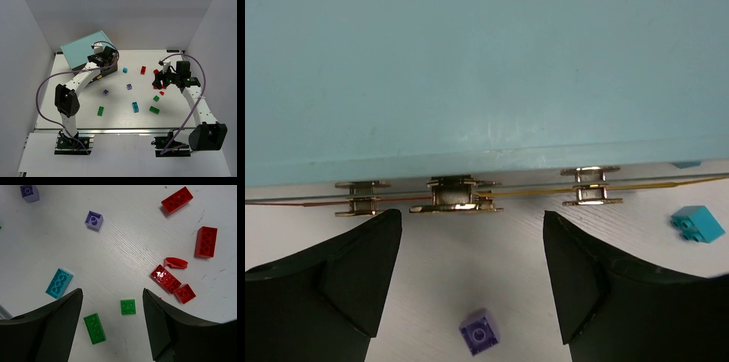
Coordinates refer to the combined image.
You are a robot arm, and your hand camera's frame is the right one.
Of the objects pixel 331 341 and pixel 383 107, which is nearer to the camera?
pixel 331 341

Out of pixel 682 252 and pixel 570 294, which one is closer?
pixel 570 294

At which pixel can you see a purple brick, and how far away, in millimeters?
[478, 332], 307 millimeters

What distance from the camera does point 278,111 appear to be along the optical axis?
111 mm

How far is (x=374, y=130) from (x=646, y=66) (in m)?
0.10

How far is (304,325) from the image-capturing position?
0.231ft

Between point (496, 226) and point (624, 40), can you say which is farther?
point (496, 226)

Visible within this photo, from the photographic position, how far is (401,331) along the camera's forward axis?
33.0 cm

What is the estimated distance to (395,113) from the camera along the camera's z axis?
0.11m

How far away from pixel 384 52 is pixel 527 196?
245 mm

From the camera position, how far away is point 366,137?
0.11 meters

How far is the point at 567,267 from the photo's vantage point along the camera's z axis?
0.349 feet

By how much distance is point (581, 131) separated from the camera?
0.329 ft

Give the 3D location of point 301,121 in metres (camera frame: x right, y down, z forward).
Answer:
(-0.067, -0.023, 0.110)

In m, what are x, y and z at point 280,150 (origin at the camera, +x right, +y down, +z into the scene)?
(-0.075, -0.012, 0.109)

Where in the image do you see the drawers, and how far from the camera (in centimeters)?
[487, 91], 10.5 centimeters

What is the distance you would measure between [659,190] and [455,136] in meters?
0.29

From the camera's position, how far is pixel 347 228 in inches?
13.69

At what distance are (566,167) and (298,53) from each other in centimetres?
10.9
